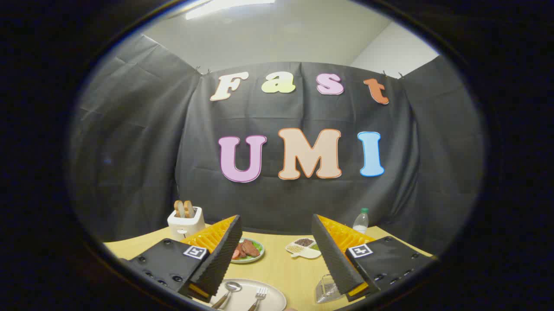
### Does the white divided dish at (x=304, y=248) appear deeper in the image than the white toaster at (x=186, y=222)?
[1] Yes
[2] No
1

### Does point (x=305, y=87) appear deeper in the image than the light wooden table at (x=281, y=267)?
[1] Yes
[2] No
1

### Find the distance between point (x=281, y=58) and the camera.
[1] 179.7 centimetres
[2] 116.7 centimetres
2

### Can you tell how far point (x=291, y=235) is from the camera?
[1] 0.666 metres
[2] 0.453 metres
1

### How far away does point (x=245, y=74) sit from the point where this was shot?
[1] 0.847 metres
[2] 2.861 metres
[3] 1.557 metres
1

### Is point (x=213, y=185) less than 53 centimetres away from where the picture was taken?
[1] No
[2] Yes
1

